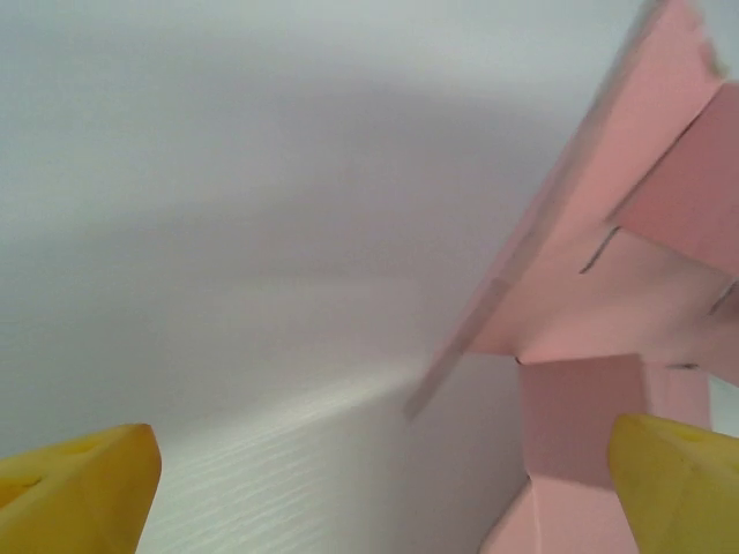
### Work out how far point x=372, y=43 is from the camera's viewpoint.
Close to 27.9 centimeters.

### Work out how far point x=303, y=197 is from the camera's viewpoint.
Close to 22.4 centimeters.

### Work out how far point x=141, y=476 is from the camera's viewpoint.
Close to 8.9 centimeters.

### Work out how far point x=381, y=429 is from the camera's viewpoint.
Close to 20.1 centimeters.

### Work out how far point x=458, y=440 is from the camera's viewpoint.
Close to 21.3 centimeters.

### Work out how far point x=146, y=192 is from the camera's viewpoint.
Close to 19.5 centimeters.

